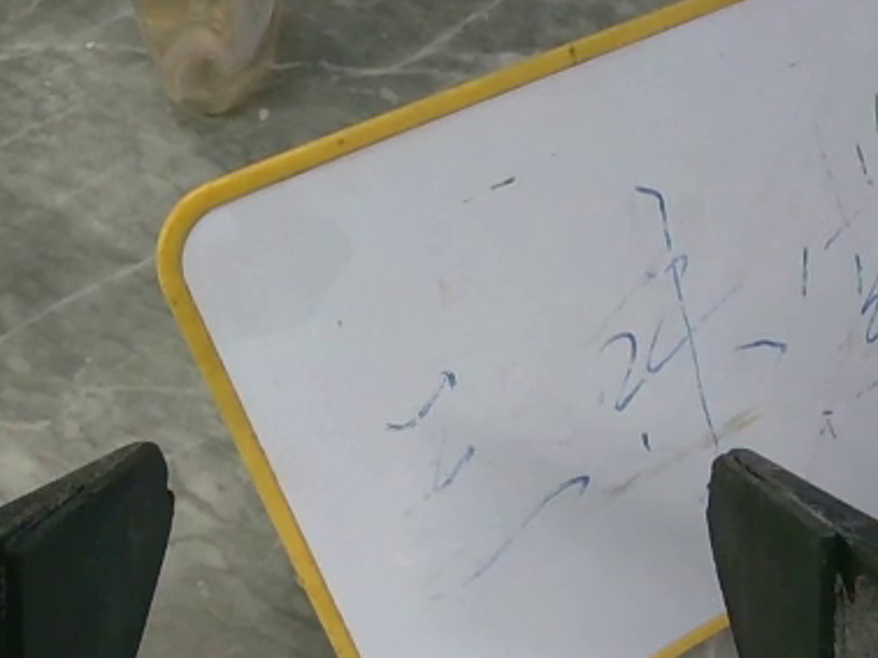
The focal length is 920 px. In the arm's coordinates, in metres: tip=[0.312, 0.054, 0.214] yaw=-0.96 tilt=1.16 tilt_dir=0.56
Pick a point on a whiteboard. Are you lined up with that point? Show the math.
Whiteboard: at (488, 319)
Where the gripper would land if lowered straight down: (408, 525)
Error right in the picture ≈ 0.020 m
Error up in the picture ≈ 0.057 m
Picture right, in the arm's axes = (cos(yaw), sin(yaw)) = (cos(-0.96), sin(-0.96)) = (0.574, -0.819)
Picture up, in the arm's axes = (-sin(yaw), cos(yaw)) = (0.819, 0.574)
Move = error right × picture right + error up × picture up = 0.020 × (0.574, -0.819) + 0.057 × (0.819, 0.574) = (0.058, 0.016) m
Target = tip + move = (0.312, 0.054) + (0.058, 0.016) = (0.370, 0.070) m
Length of the move = √(0.058² + 0.016²) = 0.060 m
Lined up (within 0.02 m)? 0.060 ≥ 0.02, so no
